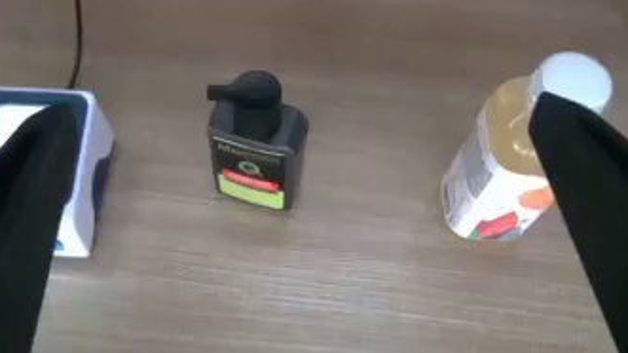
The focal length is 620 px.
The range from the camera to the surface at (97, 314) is 43.1 centimetres.
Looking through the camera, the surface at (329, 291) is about 45.7 centimetres away.
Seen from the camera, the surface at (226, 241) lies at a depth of 46.6 centimetres.
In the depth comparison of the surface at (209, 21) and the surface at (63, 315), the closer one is the surface at (63, 315).
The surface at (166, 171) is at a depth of 48.9 centimetres.
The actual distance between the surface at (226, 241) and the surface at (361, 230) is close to 10.3 centimetres.
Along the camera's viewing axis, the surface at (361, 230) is 48.3 centimetres out.
